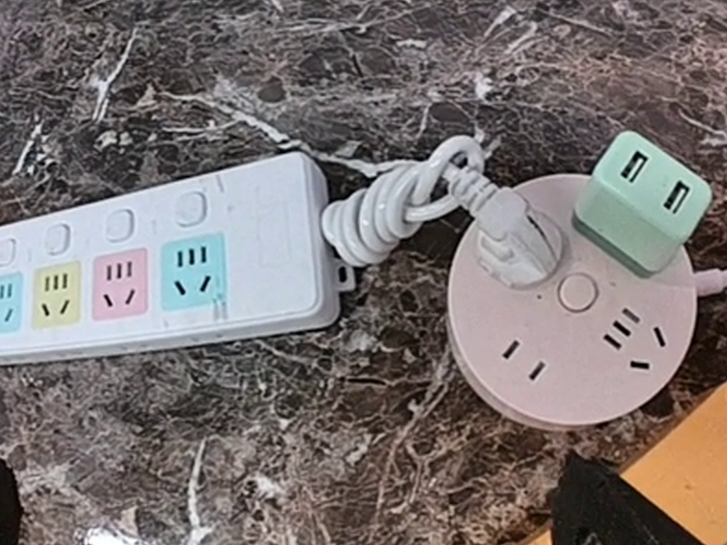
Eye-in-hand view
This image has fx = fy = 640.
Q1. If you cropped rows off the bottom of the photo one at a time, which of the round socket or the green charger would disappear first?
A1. the round socket

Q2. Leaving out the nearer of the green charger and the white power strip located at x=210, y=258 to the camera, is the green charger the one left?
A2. no

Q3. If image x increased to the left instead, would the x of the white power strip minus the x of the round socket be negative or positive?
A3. positive

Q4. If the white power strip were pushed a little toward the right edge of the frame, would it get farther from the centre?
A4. no

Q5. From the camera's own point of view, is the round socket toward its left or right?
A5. right

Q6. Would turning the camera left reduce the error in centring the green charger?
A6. no

